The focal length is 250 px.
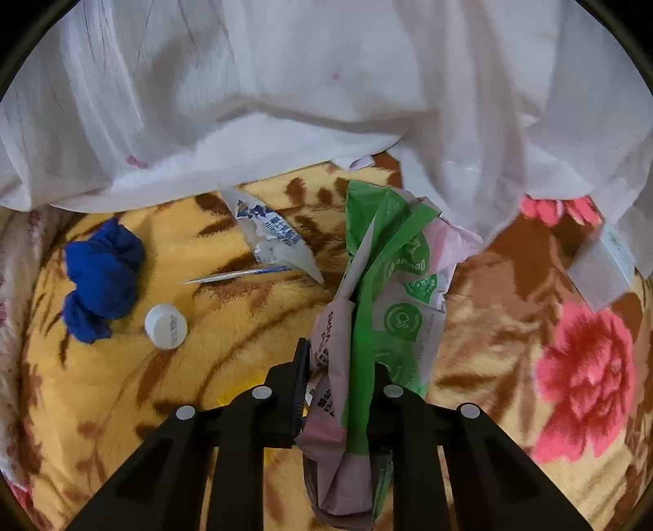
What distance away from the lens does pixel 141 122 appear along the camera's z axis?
174mm

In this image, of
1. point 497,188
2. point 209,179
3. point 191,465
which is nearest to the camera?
point 191,465

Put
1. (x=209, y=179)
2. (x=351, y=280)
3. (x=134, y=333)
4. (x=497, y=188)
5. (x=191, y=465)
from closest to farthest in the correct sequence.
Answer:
(x=191, y=465) < (x=351, y=280) < (x=497, y=188) < (x=134, y=333) < (x=209, y=179)

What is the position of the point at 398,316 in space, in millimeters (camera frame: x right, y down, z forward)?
(34, 16, 117)

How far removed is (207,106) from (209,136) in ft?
0.145

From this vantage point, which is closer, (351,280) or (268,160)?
(351,280)

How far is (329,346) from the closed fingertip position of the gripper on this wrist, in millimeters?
45

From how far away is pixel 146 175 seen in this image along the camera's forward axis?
24.3 cm

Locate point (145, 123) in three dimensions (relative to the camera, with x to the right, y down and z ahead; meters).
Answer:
(-0.203, -0.177, 0.178)

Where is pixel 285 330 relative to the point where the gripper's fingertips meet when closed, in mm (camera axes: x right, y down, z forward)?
(-30, -5, 35)

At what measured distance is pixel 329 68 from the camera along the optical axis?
5.97 inches

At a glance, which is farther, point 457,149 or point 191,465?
point 457,149

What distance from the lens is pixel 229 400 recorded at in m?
0.140

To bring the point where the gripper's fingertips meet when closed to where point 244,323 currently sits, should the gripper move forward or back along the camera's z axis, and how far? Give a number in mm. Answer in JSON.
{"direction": "forward", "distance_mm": 38}

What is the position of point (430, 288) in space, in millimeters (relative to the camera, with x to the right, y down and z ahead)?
(53, 3, 122)

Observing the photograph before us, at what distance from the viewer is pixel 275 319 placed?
0.169m

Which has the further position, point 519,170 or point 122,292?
point 122,292

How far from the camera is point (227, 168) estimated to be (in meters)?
0.239

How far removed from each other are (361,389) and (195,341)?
13.7 cm

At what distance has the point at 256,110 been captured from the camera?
208mm

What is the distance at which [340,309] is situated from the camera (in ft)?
0.308

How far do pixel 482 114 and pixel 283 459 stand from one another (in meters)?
0.250

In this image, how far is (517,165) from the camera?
113 millimetres

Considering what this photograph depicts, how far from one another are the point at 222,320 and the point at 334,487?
0.454 feet

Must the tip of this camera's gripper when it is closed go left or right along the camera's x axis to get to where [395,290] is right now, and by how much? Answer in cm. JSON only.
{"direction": "right", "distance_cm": 3.1}

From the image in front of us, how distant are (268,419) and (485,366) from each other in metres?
0.146
